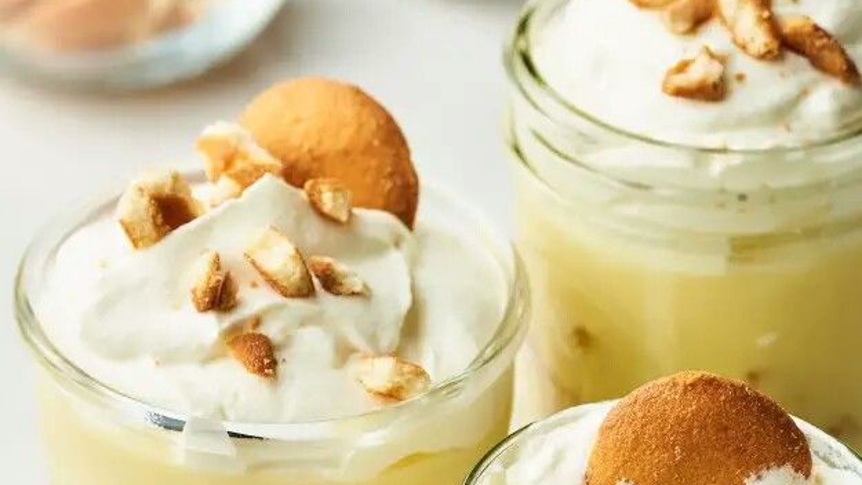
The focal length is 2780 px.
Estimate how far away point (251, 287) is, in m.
0.431
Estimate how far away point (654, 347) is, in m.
0.470
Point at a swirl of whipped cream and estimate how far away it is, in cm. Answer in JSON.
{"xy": [308, 332], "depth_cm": 42.6}
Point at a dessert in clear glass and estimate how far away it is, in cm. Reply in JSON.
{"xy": [727, 166], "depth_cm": 45.2}
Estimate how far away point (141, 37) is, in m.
0.659
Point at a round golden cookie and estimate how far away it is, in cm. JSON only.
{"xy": [337, 141], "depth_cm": 45.6}
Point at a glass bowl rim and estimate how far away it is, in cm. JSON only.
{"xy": [237, 427], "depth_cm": 41.5}
